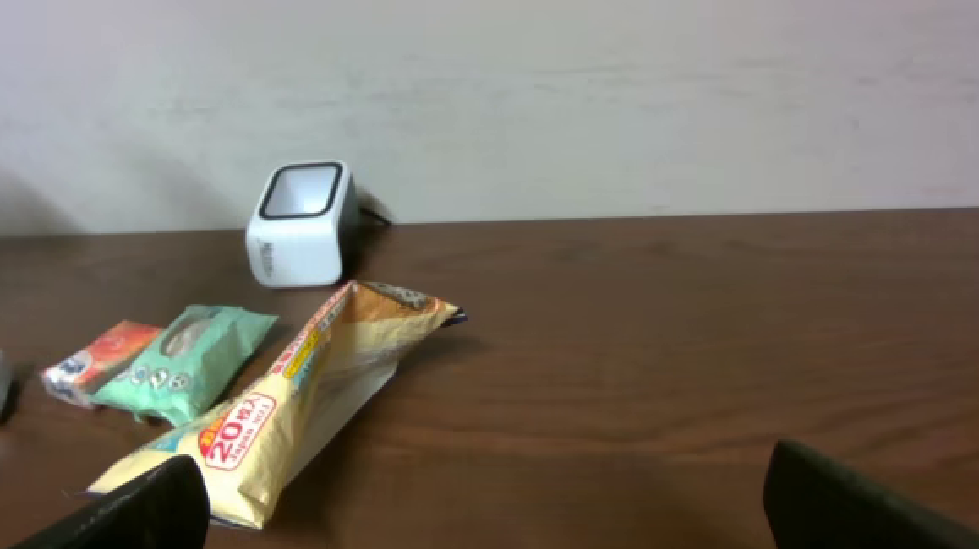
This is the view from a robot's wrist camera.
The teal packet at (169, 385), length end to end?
10.2 cm

